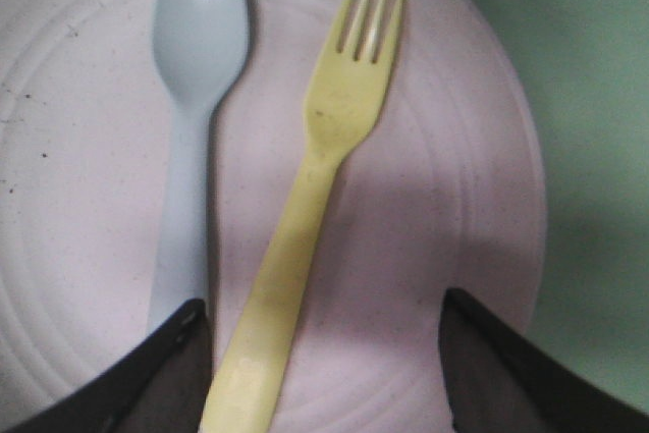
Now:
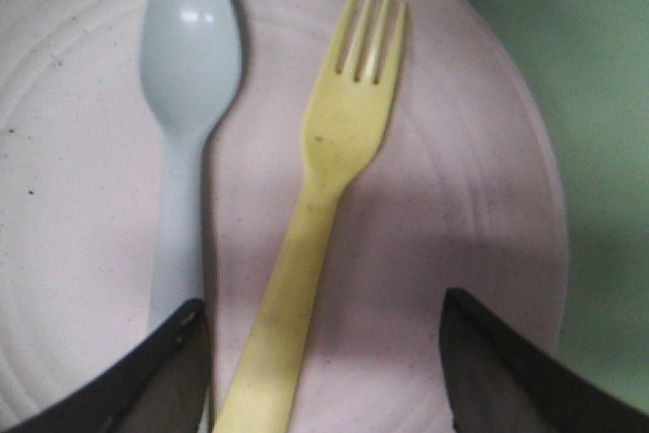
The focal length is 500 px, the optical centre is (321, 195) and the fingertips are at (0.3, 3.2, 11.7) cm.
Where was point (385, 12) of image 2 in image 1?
out of view
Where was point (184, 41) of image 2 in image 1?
[196, 15]
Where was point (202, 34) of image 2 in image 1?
[213, 8]
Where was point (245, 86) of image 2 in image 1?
[251, 60]
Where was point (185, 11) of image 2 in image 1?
out of view
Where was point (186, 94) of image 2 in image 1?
[196, 64]
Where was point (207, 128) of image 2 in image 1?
[215, 98]
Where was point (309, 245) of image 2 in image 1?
[307, 211]
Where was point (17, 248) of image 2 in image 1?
[30, 208]
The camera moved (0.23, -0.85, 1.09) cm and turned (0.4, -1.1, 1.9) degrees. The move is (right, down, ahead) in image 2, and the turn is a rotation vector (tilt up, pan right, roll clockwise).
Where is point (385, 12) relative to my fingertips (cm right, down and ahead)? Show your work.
Match in image 1: out of view, so can't triangulate
Depth by eye: about 14.9 cm
Right of the camera = (x - centre x) * depth / focal length = (385 - 321) * 14.9 / 500 = 1.9 cm
Down from the camera = (y - centre y) * depth / focal length = (12 - 195) * 14.9 / 500 = -5.5 cm
Offset = (right, down, depth) - fingertips = (1.9, -5.5, 14.9) - (0.3, 3.2, 11.7) = (1.6, -8.7, 3.2) cm
Would closing now pinch that exact spot? no
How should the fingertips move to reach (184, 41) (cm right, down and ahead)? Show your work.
Match in image 1: (196, 15)
Lens distortion: small
With the camera's turn undone = (196, 15) rotated by (-0.4, 1.1, -1.9) degrees = (201, 24)
Shift in x = 201 - 184 = 17 px
Pixels from centre = 201 - 321 = -120 px
Depth = (focal length * move right - pixels from centre * move ahead) / shift = (500 * 0.23 - (-120) * 1.09) / 17 = (115 - (-130.8)) / 17 = 245.8 / 17 = 14.5 cm
Right of the camera = (x - centre x) * depth / focal length = (184 - 321) * 14.5 / 500 = -4.0 cm
Down from the camera = (y - centre y) * depth / focal length = (41 - 195) * 14.5 / 500 = -4.5 cm
Offset = (right, down, depth) - fingertips = (-4.0, -4.5, 14.5) - (0.3, 3.2, 11.7) = (-4.3, -7.7, 2.8) cm
Would closing now pinch that exact spot? no
